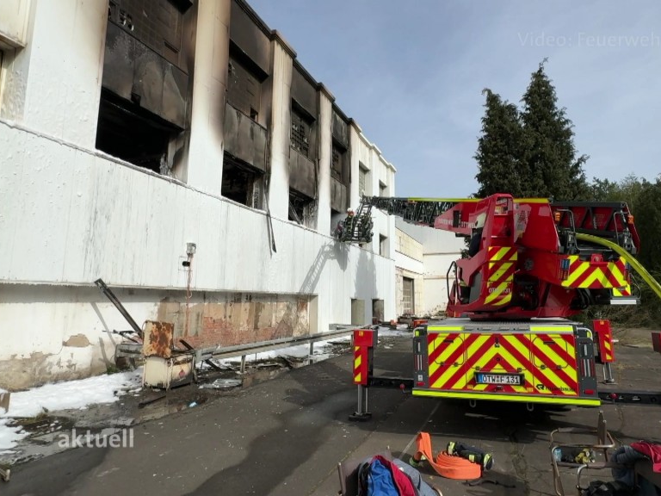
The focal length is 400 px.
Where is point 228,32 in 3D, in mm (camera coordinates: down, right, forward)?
(-7078, -3282, 13728)

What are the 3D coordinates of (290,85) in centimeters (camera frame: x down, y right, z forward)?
(-680, -161, 1726)

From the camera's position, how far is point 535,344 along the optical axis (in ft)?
15.6

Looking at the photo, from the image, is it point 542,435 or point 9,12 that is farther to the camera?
point 9,12

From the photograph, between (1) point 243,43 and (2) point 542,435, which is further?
(1) point 243,43

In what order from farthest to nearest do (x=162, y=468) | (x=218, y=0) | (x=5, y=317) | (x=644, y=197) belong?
1. (x=644, y=197)
2. (x=218, y=0)
3. (x=5, y=317)
4. (x=162, y=468)

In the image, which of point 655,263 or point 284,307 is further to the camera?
point 655,263

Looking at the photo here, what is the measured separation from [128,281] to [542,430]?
902 centimetres

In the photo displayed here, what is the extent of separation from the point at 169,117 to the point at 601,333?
1192 cm

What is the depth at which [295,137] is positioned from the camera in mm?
18089

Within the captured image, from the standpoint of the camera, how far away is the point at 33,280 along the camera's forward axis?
26.4ft

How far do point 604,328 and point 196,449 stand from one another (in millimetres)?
7890

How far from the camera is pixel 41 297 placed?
853cm

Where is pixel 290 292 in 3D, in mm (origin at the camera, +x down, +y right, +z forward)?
(1752, -1514, 16248)

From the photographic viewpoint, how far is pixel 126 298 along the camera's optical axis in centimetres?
1022

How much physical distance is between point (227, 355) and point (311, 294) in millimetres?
8529

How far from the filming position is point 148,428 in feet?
19.9

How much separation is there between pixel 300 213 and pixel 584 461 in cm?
1641

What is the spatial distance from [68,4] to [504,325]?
34.9 feet

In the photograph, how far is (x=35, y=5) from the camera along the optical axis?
8.56 meters

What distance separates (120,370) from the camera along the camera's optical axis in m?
9.75

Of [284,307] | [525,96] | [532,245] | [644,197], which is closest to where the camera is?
[532,245]

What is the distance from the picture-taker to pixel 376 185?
1035 inches
